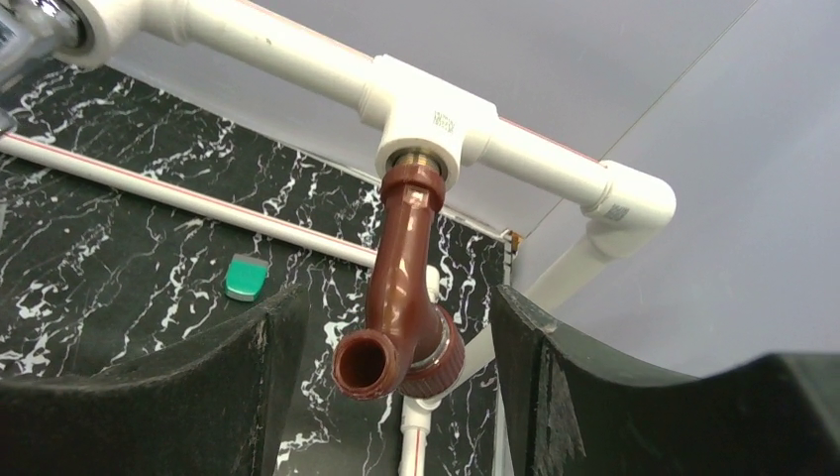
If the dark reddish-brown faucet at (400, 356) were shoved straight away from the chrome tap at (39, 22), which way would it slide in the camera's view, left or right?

Right

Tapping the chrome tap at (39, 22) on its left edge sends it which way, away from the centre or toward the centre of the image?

Toward the centre

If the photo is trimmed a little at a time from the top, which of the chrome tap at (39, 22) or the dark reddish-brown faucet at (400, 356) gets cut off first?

The chrome tap

